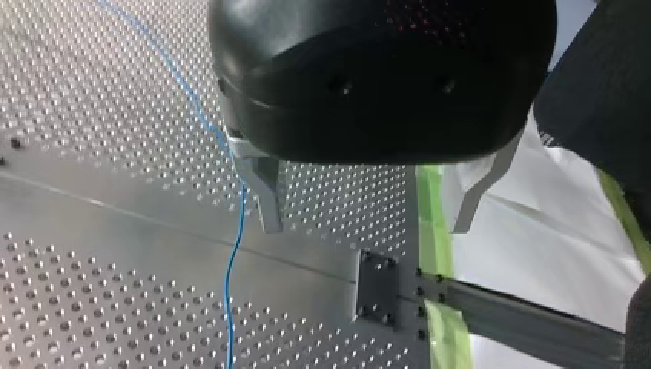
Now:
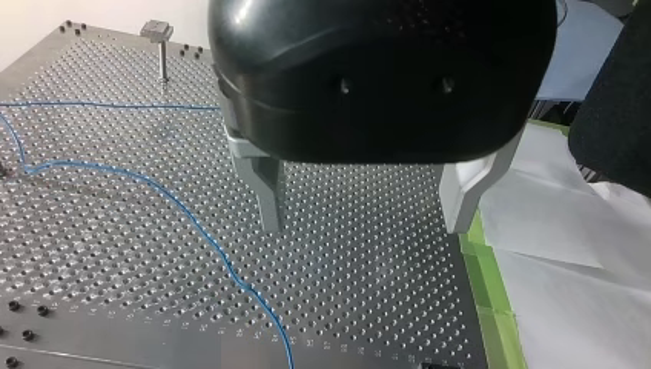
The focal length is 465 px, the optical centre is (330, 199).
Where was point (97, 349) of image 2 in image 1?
[64, 184]
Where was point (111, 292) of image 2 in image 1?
[83, 143]
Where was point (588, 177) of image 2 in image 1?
[547, 142]
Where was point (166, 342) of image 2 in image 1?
[130, 191]
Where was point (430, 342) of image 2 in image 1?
[372, 236]
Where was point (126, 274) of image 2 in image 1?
[99, 131]
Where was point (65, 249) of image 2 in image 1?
[43, 101]
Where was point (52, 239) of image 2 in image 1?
[32, 90]
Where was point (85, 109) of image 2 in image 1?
out of view
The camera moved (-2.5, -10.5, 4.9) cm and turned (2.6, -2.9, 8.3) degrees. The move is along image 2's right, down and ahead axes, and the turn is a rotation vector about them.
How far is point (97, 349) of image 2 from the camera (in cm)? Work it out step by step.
Match in image 1: (64, 184)
Lens distortion: small
Corrected for the turn = (64, 184) rotated by (-2.6, 2.9, -8.3) degrees = (96, 241)
Shift in y = 241 - 349 = -108 px
Pixels from centre = 241 - 199 = 42 px
Depth = (focal length · move down - pixels from centre · move ahead) / shift = (465 · (-10.5) - 42 · 4.9) / (-108) = (-4882.5 - 205.8) / (-108) = -5088.3 / (-108) = 47.1 cm
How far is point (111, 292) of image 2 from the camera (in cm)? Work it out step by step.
Match in image 1: (83, 143)
Lens distortion: small
Corrected for the turn = (83, 143) rotated by (-2.6, 2.9, -8.3) degrees = (109, 199)
Shift in y = 199 - 292 = -93 px
Pixels from centre = 199 - 199 = 0 px
Depth = (focal length · move down - pixels from centre · move ahead) / shift = (465 · (-10.5) - 0 · 4.9) / (-93) = (-4882.5 - 0) / (-93) = -4882.5 / (-93) = 52.5 cm
